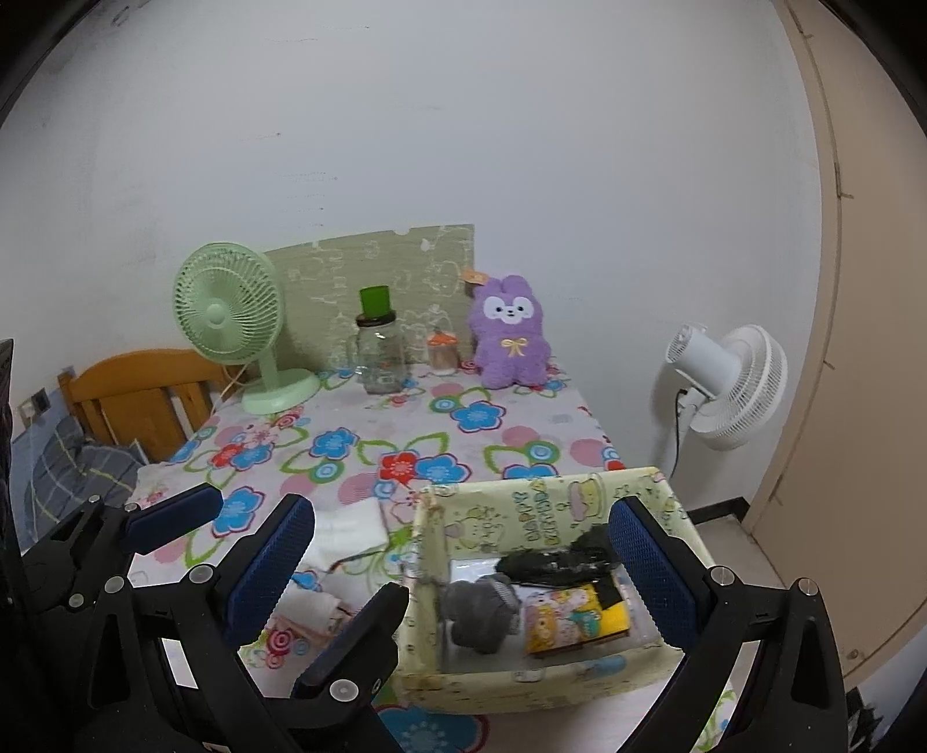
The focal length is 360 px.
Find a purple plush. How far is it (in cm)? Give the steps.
Location: (513, 351)
Endpoints: (477, 338), (541, 327)
Apparent size = √((541 − 477)² + (338 − 327)²) = 65 px
Real size ≈ 11.7 cm
Depth = focal length × real size / apparent size = 360 × 11.7 / 65 = 64.8 cm
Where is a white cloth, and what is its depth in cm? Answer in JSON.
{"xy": [349, 529], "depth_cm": 31.9}
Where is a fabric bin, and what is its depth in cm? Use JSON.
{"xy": [462, 521], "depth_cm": 27.2}
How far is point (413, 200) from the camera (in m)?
0.607
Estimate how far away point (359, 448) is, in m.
0.484
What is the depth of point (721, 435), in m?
0.571
